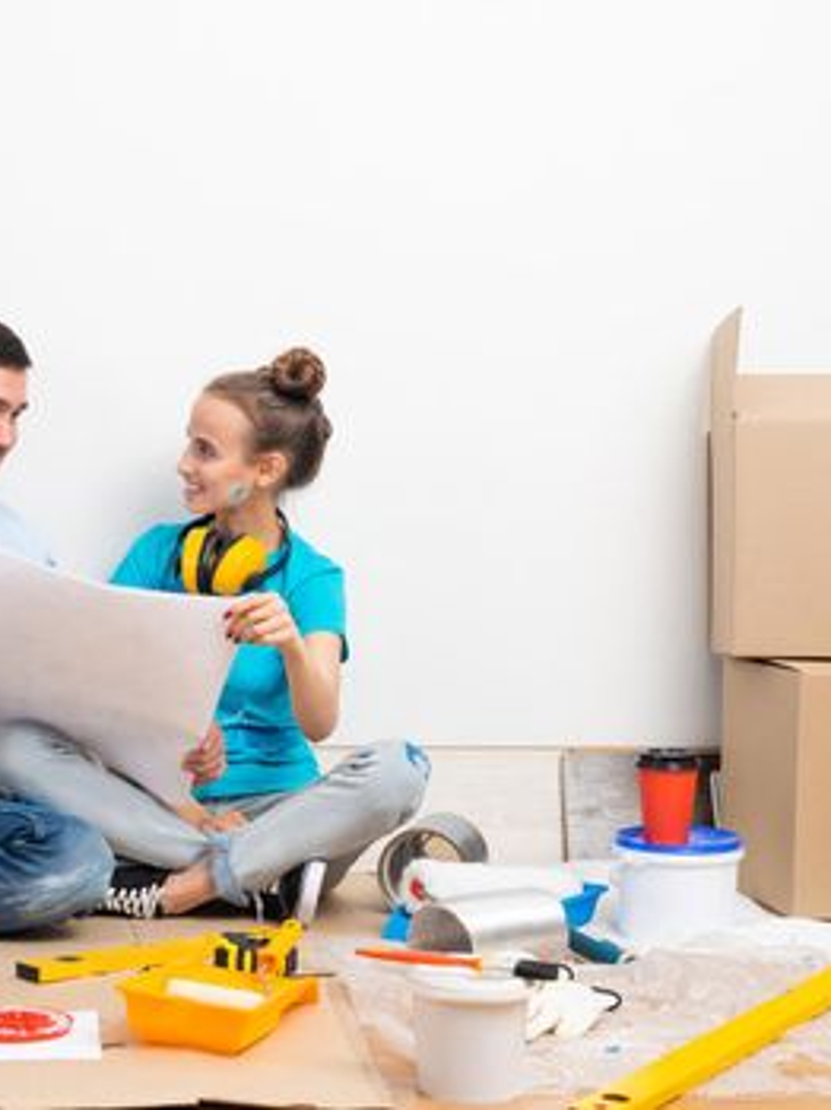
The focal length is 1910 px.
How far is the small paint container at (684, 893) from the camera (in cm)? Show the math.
Opposite edges: (610, 887), (738, 887)
Physical size ~ 13.3 cm
Size in the image = 738 - 610 = 128 px
Depth = focal length * physical size / size in the image = 1910 * 13.3 / 128 = 198.5 cm
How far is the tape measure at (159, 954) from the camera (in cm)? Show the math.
Opposite edges: (17, 977), (302, 938)
Physical size ~ 24.5 cm
Size in the image = sqrt((302 - 17)**2 + (977 - 938)**2) = 288 px
Depth = focal length * physical size / size in the image = 1910 * 24.5 / 288 = 162.5 cm
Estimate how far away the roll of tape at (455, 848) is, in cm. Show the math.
Opposite edges: (377, 880), (481, 830)
Physical size ~ 13.1 cm
Size in the image = sqrt((481 - 377)**2 + (880 - 830)**2) = 115 px
Depth = focal length * physical size / size in the image = 1910 * 13.1 / 115 = 217.6 cm
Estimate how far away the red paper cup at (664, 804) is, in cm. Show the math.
Opposite edges: (668, 749), (668, 847)
Physical size ~ 10.4 cm
Size in the image = 847 - 749 = 98 px
Depth = focal length * physical size / size in the image = 1910 * 10.4 / 98 = 202.7 cm
